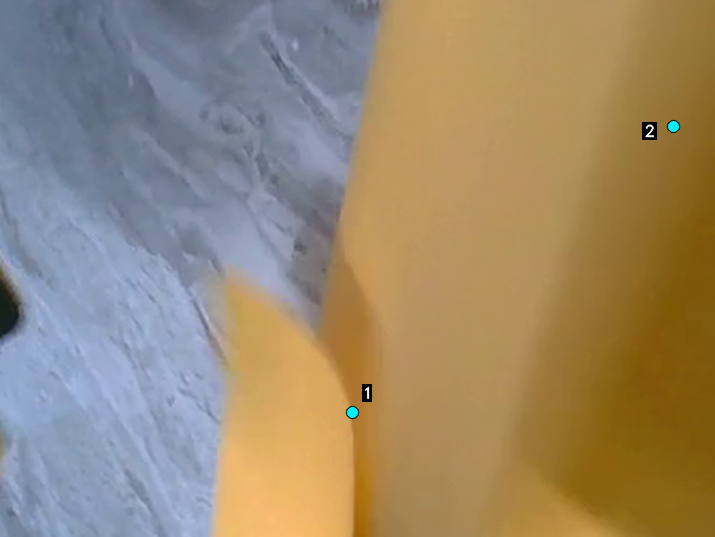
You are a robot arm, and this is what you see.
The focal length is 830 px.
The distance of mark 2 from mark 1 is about 68 millimeters.
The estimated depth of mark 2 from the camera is 88 millimeters.
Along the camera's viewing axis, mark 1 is 133 millimeters out.
